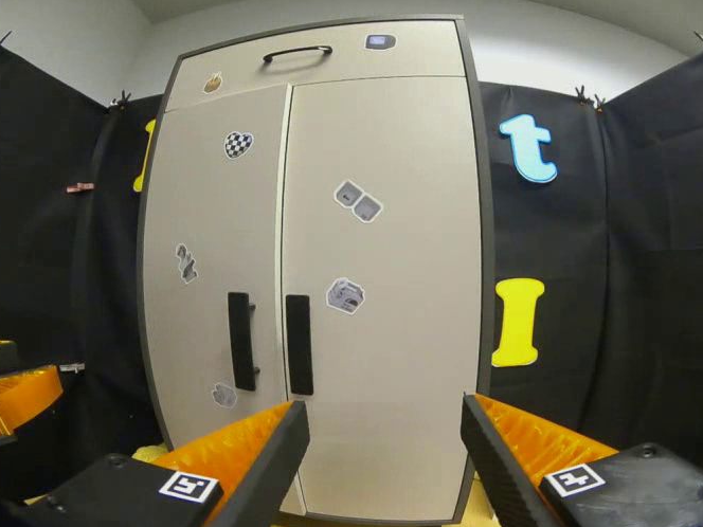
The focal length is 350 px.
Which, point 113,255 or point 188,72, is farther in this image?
point 113,255

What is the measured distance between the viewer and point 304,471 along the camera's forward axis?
407 mm

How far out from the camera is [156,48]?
1255mm

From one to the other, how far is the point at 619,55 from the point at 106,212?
2685 millimetres

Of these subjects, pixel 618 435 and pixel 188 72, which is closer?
pixel 188 72

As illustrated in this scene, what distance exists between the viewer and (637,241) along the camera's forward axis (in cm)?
80.6

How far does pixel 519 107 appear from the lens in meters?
1.020

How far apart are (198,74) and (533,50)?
1533mm

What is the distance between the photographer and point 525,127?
3.251 ft

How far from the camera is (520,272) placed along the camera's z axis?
0.992 m

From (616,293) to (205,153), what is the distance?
1.243 metres

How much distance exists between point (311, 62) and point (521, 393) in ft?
3.977

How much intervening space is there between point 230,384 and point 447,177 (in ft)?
1.390

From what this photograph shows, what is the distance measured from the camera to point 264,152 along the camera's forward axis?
43.2cm

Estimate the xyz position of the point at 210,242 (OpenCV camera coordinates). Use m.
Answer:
(-0.193, -0.030, 0.434)

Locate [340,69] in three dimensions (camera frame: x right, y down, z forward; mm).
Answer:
(-22, -330, 434)

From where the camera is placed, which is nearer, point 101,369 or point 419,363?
point 419,363

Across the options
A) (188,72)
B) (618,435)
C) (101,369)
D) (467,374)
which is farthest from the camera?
(101,369)

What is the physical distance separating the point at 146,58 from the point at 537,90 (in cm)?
192.2

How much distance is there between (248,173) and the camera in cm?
43.3

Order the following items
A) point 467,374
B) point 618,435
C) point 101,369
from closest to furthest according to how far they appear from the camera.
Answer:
point 467,374 → point 618,435 → point 101,369

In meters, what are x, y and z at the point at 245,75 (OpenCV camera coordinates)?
(-0.182, -0.346, 0.459)

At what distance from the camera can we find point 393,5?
1387 millimetres
